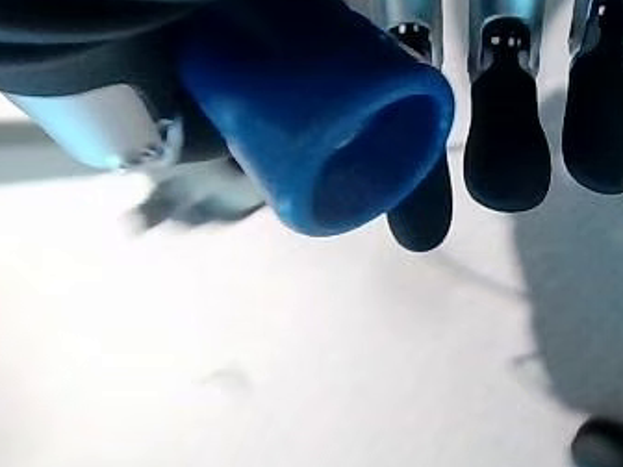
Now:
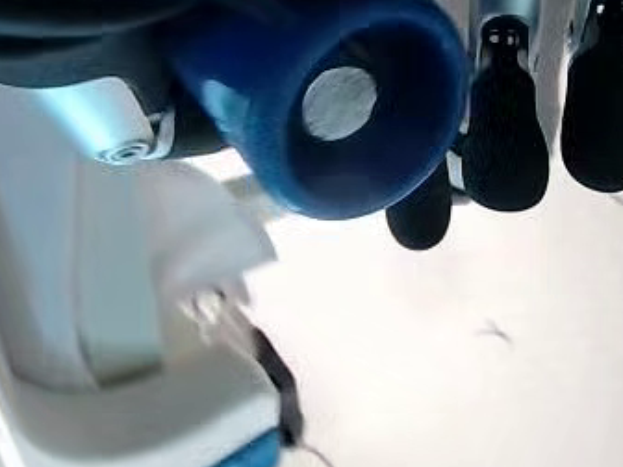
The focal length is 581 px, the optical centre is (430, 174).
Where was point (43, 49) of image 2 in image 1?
on the gripper
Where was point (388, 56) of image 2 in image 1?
moved
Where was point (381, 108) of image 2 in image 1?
moved
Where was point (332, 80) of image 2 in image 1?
moved
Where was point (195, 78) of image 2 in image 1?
on the gripper
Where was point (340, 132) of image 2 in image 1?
moved
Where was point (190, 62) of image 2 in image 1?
on the gripper
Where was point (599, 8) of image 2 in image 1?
on the gripper
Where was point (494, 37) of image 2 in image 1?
on the gripper
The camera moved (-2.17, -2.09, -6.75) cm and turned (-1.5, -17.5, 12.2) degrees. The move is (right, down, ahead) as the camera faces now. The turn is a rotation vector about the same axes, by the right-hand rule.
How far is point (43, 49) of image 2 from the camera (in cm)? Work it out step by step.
Match in image 1: it moves with the camera, so can't triangulate
Estimated depth ≈ 6.2 cm
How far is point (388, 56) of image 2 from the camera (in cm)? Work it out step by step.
Match in image 1: it moved, so can't triangulate
Estimated depth ≈ 8.1 cm
